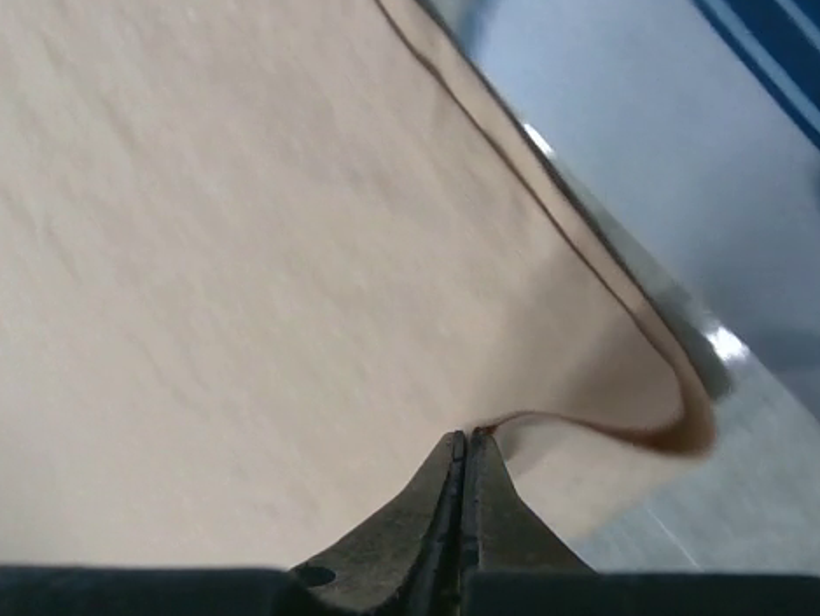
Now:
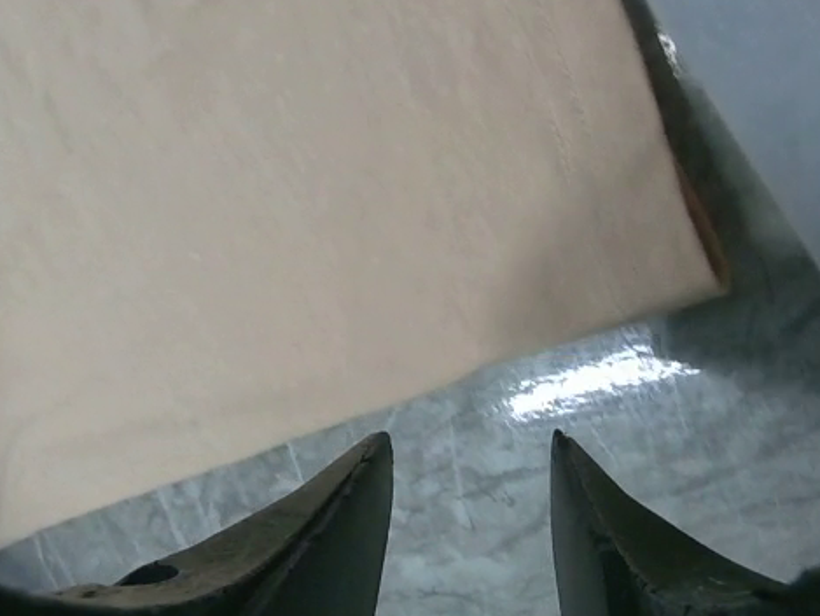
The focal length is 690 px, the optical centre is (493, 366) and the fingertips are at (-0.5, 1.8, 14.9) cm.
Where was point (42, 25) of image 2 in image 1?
[40, 171]
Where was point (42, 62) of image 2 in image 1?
[42, 201]
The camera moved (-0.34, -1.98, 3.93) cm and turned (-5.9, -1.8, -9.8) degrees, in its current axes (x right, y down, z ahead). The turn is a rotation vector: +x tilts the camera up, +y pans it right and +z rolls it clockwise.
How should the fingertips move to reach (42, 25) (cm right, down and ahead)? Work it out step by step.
In image 1: (40, 171)
Lens distortion: small
Without the rotation = (40, 171) rotated by (5.9, 1.8, 9.8) degrees = (99, 21)
Disparity in x = 99 - 42 = 57 px
Pixels from centre = 99 - 493 = -394 px
Depth = (focal length * move right - pixels from centre * move ahead) / disparity = (690 * (-0.34) - (-394) * 3.93) / 57 = (-234.6 - (-1548.42)) / 57 = 1313.82 / 57 = 23.0 cm
Right of the camera: about -15.3 cm
Down from the camera: about -11.5 cm
From the fingertips = (right, down, depth) - fingertips = (-15.3, -11.5, 23.0) - (-0.5, 1.8, 14.9) = (-14.8, -13.3, 8.1) cm
Between the fingers? no
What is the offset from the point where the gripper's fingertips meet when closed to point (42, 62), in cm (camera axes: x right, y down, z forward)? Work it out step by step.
In image 1: (42, 201)
Lens distortion: small
Without the rotation = (42, 201) rotated by (5.9, 1.8, 9.8) degrees = (98, 53)
Disparity in x = 98 - 42 = 56 px
Pixels from centre = 98 - 493 = -395 px
Depth = (focal length * move right - pixels from centre * move ahead) / disparity = (690 * (-0.34) - (-395) * 3.93) / 56 = (-234.6 - (-1552.35)) / 56 = 1317.75 / 56 = 23.5 cm
Right of the camera: about -15.6 cm
Down from the camera: about -10.6 cm
From the fingertips = (right, down, depth) - fingertips = (-15.6, -10.6, 23.5) - (-0.5, 1.8, 14.9) = (-15.1, -12.4, 8.6) cm
Between the fingers? no
